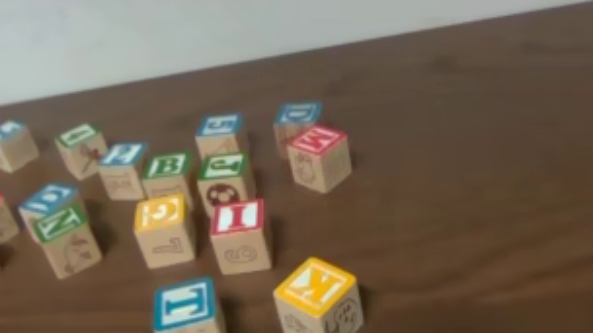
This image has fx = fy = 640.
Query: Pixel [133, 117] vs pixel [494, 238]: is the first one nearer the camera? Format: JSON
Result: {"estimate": false}
